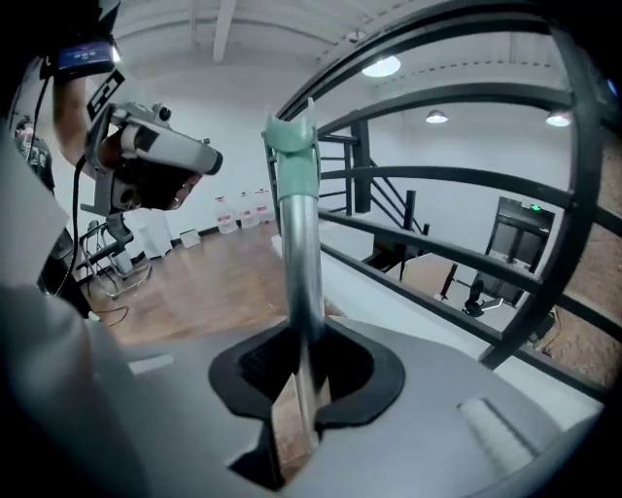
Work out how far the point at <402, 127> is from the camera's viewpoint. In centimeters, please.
333.7
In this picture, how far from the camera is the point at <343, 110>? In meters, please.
2.286
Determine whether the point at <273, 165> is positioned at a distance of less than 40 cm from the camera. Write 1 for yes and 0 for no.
0
